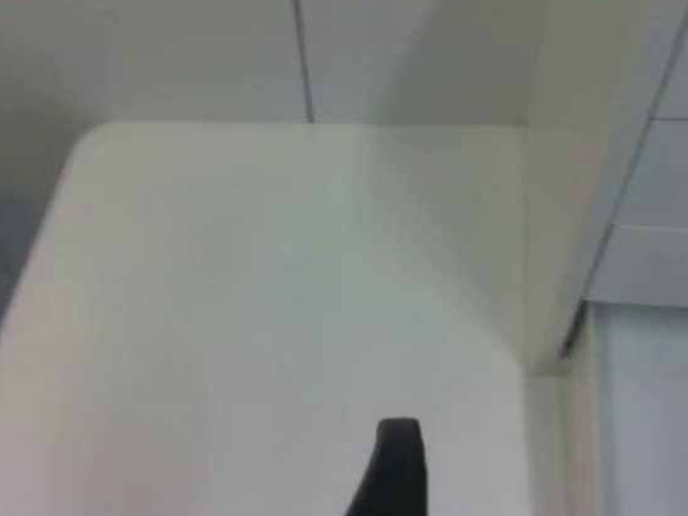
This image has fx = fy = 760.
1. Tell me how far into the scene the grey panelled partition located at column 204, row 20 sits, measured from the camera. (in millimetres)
626
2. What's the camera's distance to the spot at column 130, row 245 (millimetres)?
641
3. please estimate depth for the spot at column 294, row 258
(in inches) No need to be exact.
25
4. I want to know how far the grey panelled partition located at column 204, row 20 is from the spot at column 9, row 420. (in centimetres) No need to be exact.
34
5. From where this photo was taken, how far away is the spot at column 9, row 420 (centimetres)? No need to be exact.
55
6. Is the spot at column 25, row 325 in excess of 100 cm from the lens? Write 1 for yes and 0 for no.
0
